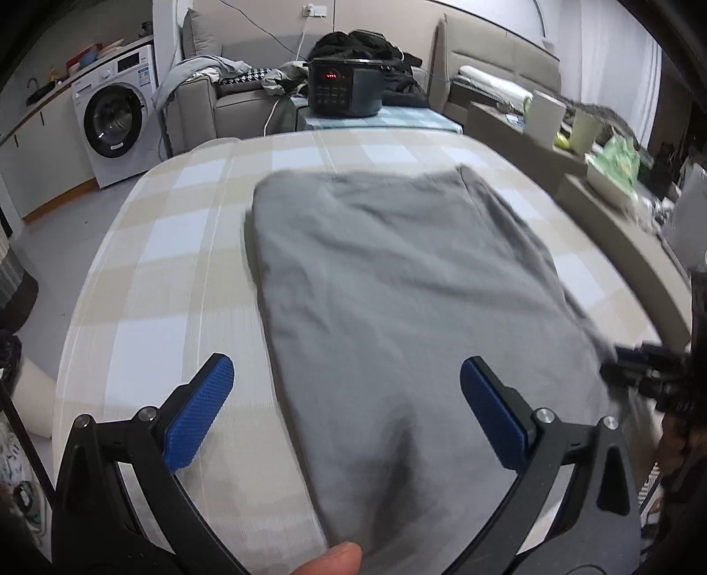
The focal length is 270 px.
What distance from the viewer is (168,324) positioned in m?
0.206

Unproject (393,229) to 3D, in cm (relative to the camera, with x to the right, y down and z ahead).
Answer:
(4.2, -4.7, 24.9)

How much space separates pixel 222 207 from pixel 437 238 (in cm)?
26.9

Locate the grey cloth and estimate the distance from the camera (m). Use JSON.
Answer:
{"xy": [398, 283], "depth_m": 0.212}

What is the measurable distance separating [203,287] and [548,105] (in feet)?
2.834

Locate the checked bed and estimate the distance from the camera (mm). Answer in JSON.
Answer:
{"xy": [168, 274], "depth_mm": 244}

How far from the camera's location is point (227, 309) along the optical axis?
8.74 inches

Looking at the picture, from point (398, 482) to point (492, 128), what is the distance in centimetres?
96.2

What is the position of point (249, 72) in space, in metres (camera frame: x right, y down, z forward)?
(-0.650, -1.368, 1.320)

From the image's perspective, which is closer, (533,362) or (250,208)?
(533,362)

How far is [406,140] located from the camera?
1.676ft

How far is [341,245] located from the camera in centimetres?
23.2

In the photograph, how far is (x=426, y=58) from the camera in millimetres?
2184

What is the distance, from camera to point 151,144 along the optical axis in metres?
1.367

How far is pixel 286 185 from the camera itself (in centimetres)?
27.1

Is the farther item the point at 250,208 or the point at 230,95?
the point at 230,95

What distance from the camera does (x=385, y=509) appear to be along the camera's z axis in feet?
0.370

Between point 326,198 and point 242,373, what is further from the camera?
point 326,198

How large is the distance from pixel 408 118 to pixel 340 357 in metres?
1.169
